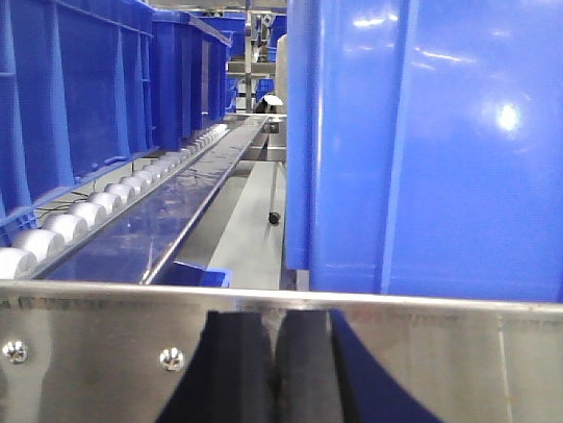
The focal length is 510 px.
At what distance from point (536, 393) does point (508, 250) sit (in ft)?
0.177

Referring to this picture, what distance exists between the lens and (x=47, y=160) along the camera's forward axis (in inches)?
13.79

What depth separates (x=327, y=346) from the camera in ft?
0.321

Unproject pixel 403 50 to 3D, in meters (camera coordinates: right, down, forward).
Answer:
(0.044, -0.059, 0.189)

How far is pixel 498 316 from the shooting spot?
0.631ft

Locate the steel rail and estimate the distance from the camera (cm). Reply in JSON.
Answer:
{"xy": [94, 357], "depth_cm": 19.9}

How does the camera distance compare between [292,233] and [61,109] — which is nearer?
[292,233]

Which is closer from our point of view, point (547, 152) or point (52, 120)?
point (547, 152)

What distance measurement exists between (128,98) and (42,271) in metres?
0.269

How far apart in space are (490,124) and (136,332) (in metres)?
0.155

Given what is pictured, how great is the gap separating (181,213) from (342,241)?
127mm

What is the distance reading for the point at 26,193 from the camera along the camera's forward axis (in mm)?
315

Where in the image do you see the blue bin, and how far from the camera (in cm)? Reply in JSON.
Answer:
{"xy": [449, 128], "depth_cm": 19.5}

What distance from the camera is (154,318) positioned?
196mm

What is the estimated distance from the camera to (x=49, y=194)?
13.81 inches

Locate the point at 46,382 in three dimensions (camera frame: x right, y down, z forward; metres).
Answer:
(-0.098, 0.071, 0.213)

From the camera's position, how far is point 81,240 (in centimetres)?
35.0

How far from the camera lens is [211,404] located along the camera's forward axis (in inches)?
3.19
